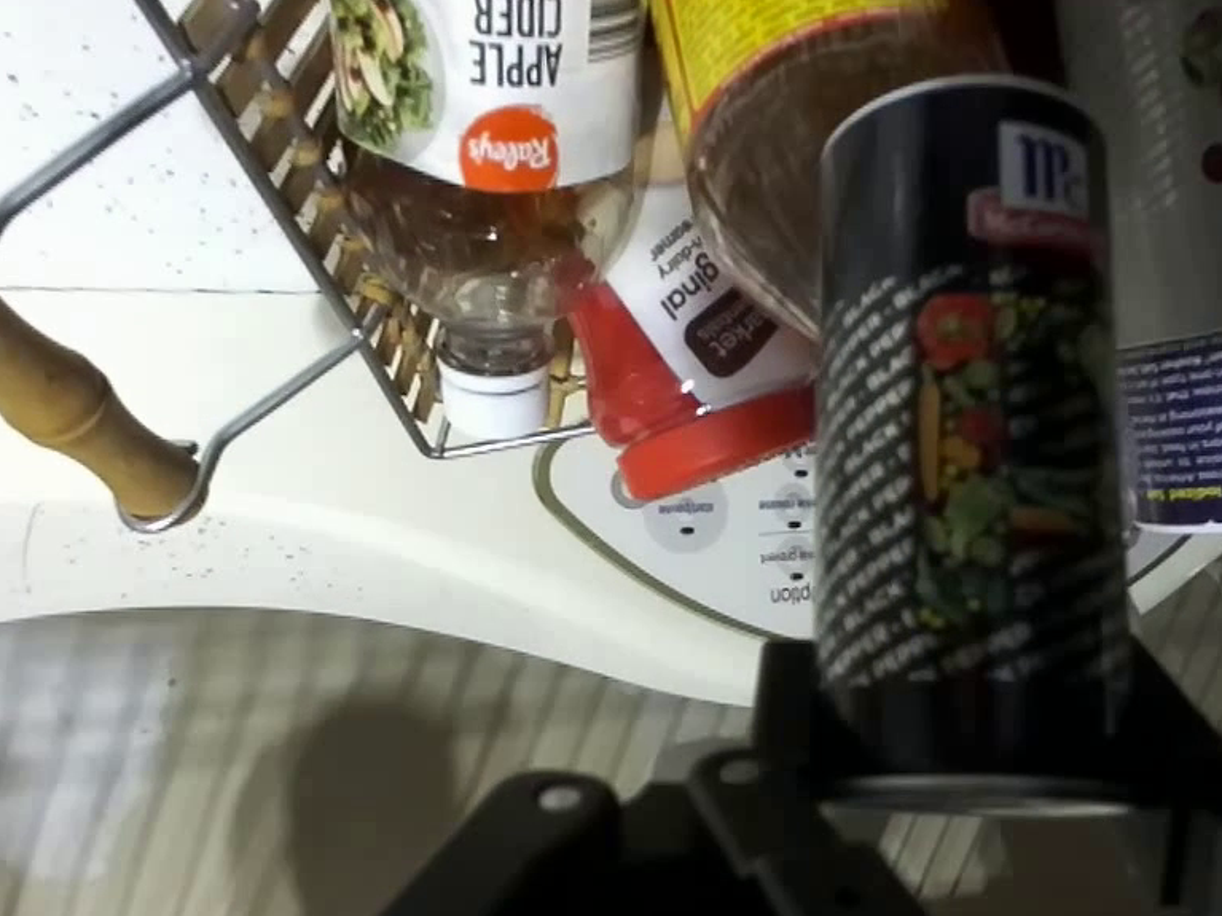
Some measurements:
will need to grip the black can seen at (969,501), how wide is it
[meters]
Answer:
0.036
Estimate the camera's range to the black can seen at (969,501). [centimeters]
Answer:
13.8
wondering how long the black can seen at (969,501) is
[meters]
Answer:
0.092
